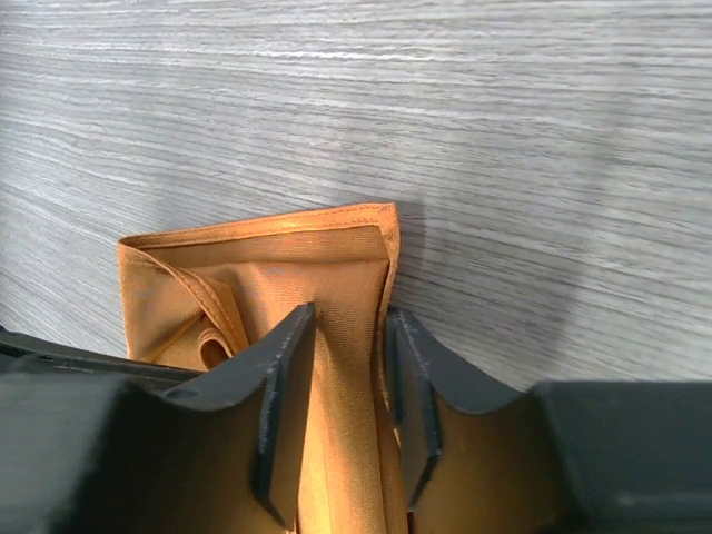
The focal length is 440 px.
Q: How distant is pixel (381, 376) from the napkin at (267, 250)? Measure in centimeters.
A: roughly 7.1cm
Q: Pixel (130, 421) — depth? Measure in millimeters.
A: roughly 39mm
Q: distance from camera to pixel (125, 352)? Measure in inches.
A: roughly 9.9in
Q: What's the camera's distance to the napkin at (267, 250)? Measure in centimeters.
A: roughly 18.0cm
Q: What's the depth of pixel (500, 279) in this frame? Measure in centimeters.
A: roughly 13.6cm
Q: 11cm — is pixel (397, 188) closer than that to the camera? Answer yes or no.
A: no
